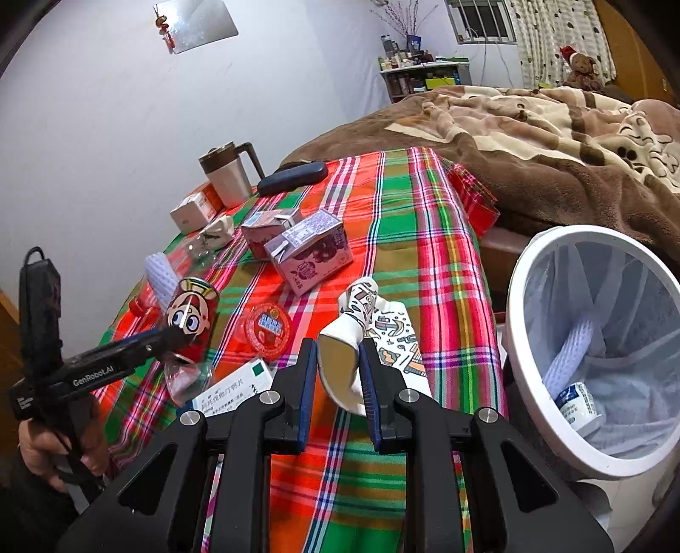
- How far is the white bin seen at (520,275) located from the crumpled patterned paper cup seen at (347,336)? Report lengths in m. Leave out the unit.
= 0.157
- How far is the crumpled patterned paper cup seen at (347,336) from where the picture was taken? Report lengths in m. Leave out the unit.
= 0.117
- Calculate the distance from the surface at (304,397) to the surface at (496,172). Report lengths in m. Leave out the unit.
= 0.483
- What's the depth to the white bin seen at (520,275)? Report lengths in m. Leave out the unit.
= 0.171
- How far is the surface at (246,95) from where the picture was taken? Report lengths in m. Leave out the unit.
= 1.045
